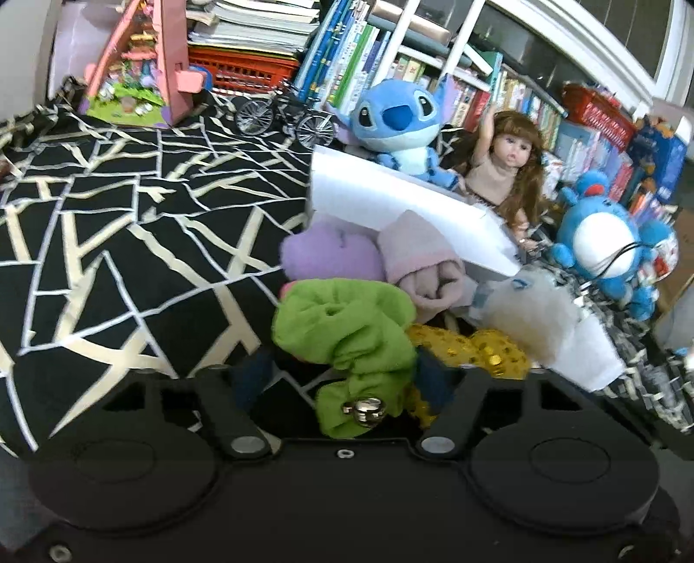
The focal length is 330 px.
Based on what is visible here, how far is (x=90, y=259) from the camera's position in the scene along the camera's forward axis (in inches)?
6.51

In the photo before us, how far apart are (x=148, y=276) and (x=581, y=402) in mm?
220

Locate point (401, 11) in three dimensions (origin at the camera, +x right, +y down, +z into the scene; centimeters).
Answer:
(10.7, -49.4, 45.4)

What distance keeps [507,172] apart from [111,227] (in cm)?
58.9

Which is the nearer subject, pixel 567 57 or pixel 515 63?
pixel 515 63

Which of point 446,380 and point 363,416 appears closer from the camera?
point 446,380

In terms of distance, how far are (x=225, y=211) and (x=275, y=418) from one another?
0.633ft

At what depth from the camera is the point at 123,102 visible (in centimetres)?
36.0

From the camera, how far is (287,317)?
0.442 ft

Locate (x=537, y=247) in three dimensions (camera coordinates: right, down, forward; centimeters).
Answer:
(38.5, -5.2, 56.6)

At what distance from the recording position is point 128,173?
26.4 centimetres

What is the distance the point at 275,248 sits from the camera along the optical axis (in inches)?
10.02

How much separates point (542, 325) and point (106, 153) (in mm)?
455

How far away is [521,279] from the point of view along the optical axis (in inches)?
8.01

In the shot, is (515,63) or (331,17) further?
(515,63)

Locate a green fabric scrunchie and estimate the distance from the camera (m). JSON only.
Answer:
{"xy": [347, 329], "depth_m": 0.127}

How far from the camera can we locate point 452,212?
48.2 cm

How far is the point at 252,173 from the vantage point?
1.159 feet
